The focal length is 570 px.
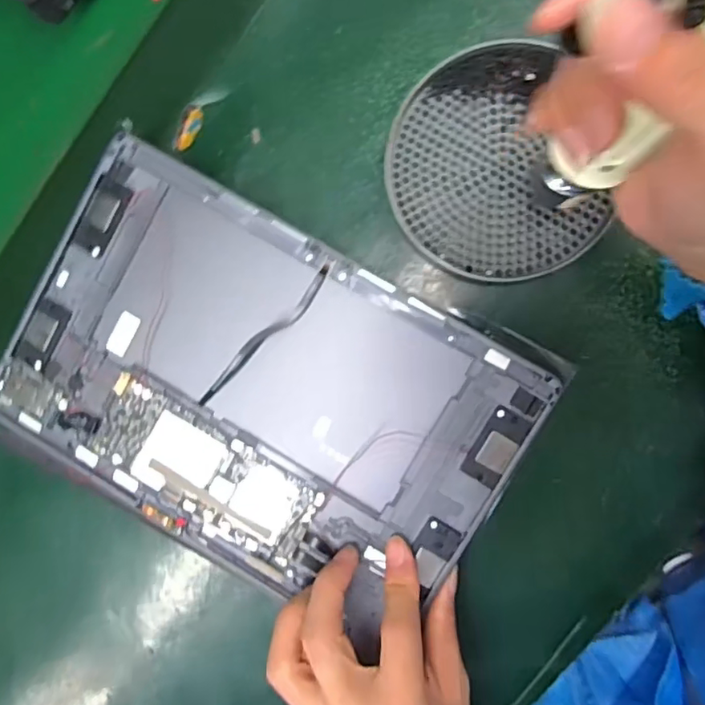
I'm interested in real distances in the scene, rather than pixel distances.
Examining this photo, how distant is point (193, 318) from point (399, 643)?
0.607 ft

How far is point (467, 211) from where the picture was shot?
11.68 inches

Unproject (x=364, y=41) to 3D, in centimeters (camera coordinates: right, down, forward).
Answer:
(0.6, -16.5, 30.4)

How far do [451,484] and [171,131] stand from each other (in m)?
0.24

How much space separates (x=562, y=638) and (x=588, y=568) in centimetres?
4.0

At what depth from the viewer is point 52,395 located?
299 mm

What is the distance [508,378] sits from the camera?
28.0 cm

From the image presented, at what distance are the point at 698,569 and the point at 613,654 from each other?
0.07 meters

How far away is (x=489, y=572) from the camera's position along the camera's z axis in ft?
1.01

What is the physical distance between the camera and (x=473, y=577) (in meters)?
0.31

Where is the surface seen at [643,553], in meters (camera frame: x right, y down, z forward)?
(0.151, 0.105, 0.306)

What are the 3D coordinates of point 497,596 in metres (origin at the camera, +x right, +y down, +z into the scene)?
(0.077, 0.130, 0.309)

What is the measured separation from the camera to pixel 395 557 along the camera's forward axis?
0.921ft

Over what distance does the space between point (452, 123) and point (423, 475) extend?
0.18 meters

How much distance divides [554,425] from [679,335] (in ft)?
0.25

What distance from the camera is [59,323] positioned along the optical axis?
29.8 cm

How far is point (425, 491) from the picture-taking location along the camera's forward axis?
0.943ft

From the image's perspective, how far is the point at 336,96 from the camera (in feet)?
1.00
